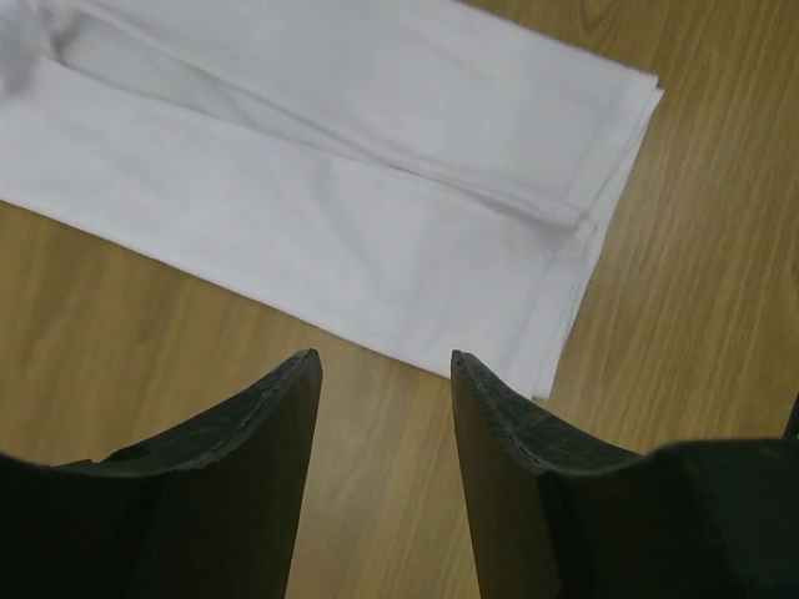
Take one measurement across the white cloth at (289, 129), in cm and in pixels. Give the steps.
True size ≈ 38.6 cm
Endpoints: (56, 42), (600, 245)
Size in pixels = sqrt((600 - 56)^2 + (245 - 42)^2) = 581 px
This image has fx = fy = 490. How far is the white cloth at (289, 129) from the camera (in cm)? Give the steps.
Depth = focal length * true size / size in pixels = 490 * 38.6 / 581 = 32.6 cm
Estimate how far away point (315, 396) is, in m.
0.146
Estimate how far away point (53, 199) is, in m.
0.330
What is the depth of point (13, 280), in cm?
33.2
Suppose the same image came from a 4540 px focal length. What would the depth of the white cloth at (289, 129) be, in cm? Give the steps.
Depth = focal length * true size / size in pixels = 4540 * 38.6 / 581 = 301.6 cm
